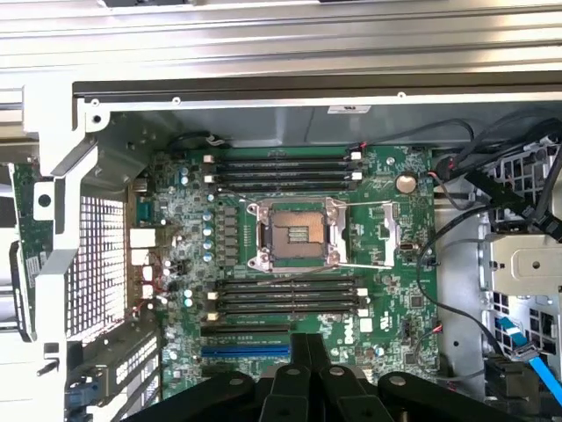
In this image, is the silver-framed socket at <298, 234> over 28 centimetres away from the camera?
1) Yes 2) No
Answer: 1
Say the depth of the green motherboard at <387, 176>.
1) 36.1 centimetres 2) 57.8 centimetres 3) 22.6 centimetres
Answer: 1
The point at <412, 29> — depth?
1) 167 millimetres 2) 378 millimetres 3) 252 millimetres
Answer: 2
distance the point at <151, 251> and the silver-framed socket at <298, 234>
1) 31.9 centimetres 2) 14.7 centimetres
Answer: 2
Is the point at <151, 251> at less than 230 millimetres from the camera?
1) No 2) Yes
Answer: 1
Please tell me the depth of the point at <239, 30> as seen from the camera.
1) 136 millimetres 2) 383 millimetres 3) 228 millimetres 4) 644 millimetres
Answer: 2
